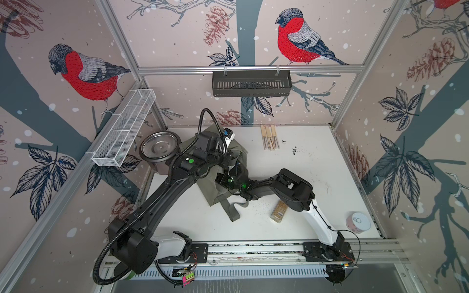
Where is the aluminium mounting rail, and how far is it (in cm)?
(367, 252), 76.3 cm
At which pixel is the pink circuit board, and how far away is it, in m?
(187, 276), 0.679 m
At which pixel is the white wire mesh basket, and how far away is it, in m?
(130, 117), 0.845 m
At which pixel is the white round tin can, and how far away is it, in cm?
(356, 223), 77.4 cm
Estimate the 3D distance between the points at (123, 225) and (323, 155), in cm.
103.2
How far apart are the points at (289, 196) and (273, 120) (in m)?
0.762
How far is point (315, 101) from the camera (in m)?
1.136
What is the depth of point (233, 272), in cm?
71.4
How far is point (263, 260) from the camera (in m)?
0.736
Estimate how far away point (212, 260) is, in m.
0.734
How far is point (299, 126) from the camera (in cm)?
125.8
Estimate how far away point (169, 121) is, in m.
1.244
